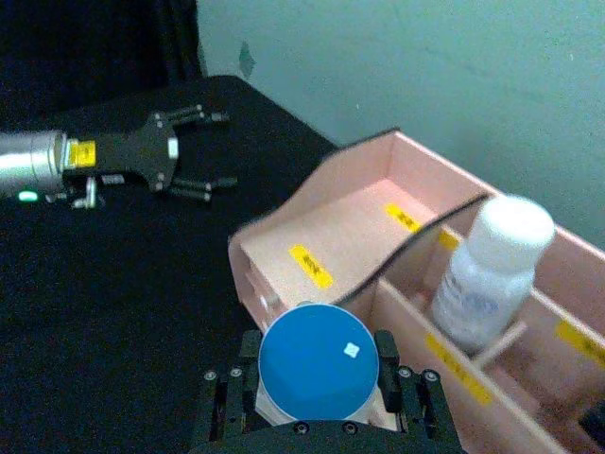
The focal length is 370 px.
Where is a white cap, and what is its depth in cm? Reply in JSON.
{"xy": [511, 234], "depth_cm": 17.8}
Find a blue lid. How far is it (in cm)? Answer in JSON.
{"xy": [318, 358], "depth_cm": 14.9}
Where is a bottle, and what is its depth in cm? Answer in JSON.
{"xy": [486, 284], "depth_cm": 19.7}
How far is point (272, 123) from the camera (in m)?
0.654
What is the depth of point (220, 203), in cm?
49.5
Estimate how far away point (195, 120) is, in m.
0.367
